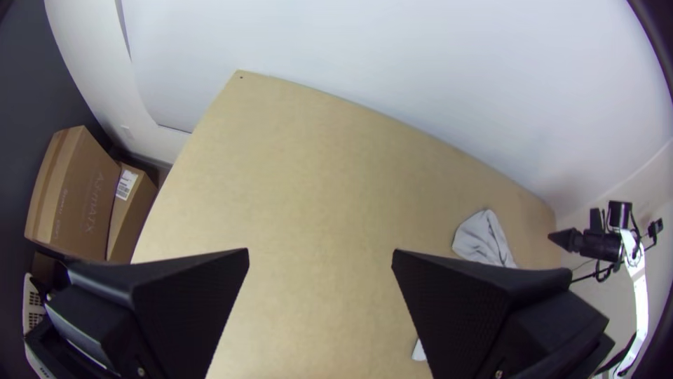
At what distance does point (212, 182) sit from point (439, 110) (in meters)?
0.52

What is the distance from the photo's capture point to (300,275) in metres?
0.36

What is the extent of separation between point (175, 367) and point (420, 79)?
1.849ft

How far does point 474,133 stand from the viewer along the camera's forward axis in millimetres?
538

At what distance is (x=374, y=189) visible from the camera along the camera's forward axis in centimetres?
45.6

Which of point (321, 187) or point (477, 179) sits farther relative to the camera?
point (477, 179)

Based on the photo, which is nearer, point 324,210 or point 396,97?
point 324,210

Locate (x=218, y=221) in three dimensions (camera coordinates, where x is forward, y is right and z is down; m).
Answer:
(0.366, -0.166, 0.047)

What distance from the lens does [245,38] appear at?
17.09 inches

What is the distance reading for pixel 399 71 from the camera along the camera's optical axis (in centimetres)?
44.9

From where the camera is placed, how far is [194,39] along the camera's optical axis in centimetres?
43.9

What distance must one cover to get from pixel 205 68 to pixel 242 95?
0.18m

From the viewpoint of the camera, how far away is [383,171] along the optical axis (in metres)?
0.48

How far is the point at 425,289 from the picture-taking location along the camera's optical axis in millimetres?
78

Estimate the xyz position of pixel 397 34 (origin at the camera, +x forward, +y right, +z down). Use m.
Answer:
(0.374, 0.144, -0.301)

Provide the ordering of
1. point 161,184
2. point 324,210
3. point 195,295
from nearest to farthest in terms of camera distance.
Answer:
point 195,295 < point 324,210 < point 161,184

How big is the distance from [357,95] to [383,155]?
0.16 m

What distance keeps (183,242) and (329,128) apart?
1.161ft

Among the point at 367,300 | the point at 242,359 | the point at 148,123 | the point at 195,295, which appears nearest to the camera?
the point at 195,295

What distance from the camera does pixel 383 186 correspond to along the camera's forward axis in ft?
1.52

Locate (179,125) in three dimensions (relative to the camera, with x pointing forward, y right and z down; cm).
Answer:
(77.9, -53.7, -25.5)

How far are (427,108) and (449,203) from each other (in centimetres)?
23.0

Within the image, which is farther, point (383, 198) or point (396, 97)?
point (396, 97)
